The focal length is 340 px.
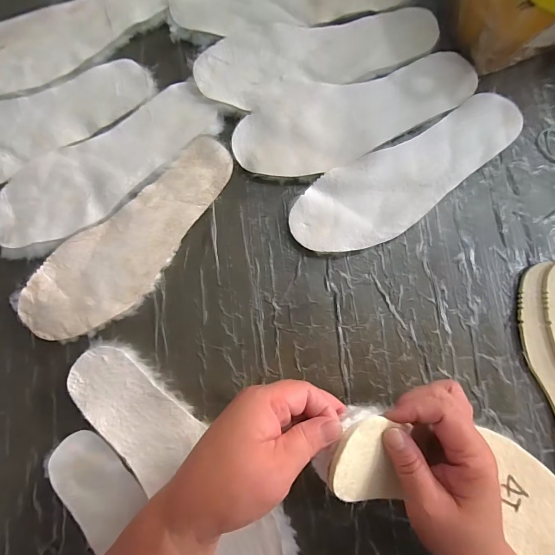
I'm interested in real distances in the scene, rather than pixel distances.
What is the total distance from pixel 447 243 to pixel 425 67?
18.7 centimetres

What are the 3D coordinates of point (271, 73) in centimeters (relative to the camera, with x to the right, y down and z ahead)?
(-0.7, -21.6, 36.5)

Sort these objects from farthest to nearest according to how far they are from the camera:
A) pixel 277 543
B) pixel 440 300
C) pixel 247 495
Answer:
1. pixel 440 300
2. pixel 277 543
3. pixel 247 495

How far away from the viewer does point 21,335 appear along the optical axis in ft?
1.130

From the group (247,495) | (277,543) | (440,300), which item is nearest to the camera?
(247,495)

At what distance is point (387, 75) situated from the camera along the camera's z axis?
14.27 inches

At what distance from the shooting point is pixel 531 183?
35.8 cm

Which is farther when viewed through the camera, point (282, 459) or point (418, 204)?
point (418, 204)

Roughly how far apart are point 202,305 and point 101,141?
0.200 m

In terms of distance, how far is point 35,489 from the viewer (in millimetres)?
326

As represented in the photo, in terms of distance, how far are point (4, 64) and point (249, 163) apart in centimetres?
28.2

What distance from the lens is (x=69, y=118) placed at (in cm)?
36.0

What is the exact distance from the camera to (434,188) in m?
0.344

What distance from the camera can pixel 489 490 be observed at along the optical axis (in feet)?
0.729

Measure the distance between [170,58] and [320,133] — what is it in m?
0.193

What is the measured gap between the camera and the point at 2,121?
0.361 meters

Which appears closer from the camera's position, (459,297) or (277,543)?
(277,543)

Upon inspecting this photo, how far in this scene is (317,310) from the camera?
349 millimetres

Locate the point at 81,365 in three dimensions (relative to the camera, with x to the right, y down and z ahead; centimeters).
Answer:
(-18.6, 8.3, 32.5)

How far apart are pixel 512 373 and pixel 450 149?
9.04 inches

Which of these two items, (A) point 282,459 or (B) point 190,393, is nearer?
(A) point 282,459

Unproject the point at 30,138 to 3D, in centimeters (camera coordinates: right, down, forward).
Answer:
(-25.6, -14.5, 35.6)

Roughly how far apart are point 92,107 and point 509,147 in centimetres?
44.3
